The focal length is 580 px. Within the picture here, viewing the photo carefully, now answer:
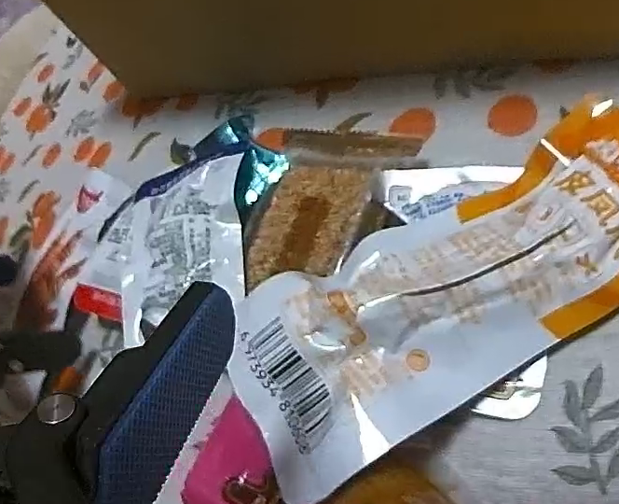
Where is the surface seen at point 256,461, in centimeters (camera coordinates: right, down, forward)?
(-1.9, 6.6, 17.3)

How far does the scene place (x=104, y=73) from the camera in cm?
40.2

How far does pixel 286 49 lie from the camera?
253mm

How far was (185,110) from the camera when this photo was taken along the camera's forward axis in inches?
12.64

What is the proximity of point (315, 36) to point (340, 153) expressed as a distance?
0.198 feet

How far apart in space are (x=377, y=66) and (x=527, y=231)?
0.404 feet

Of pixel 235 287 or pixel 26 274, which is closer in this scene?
pixel 235 287

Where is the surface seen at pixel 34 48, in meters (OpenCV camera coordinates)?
(-0.282, -0.177, 0.497)

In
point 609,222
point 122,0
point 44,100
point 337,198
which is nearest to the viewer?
point 609,222

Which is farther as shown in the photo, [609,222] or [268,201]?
[268,201]

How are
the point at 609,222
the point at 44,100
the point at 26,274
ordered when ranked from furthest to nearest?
the point at 44,100, the point at 26,274, the point at 609,222

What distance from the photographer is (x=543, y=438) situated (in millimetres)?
157

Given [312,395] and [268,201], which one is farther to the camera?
[268,201]

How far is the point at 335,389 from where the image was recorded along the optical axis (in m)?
0.16

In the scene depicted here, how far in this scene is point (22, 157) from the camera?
414 millimetres

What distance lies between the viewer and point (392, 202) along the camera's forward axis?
19.6 cm

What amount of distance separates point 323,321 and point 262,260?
5.7 cm

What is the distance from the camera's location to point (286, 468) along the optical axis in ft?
0.52

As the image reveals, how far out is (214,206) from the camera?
8.87 inches

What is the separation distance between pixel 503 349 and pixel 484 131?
9.4cm

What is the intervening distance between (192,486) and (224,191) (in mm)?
112

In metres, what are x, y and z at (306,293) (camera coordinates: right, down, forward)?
(-0.001, 0.013, 0.174)

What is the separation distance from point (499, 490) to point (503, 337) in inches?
1.91
